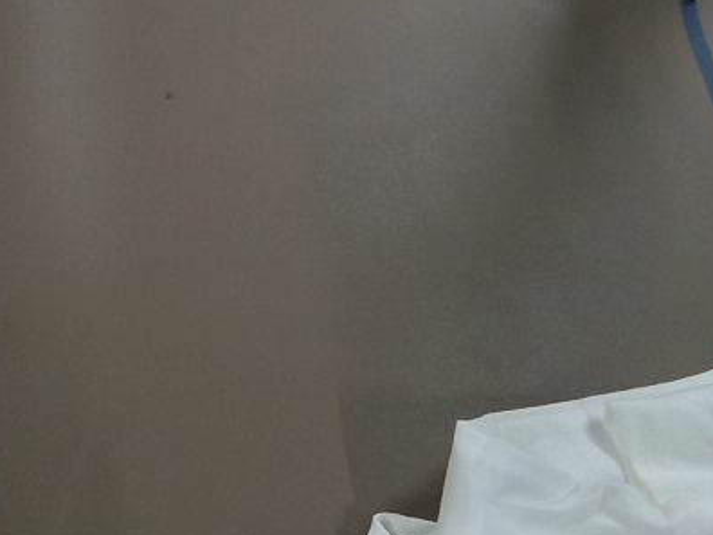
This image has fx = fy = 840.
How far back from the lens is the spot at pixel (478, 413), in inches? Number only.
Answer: 13.2
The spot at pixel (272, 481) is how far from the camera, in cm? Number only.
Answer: 30.5
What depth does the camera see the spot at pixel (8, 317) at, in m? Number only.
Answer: 0.315
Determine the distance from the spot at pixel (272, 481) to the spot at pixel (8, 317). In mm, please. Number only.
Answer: 121
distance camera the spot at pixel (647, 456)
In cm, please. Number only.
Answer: 33.9
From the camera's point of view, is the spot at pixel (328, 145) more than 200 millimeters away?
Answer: Yes
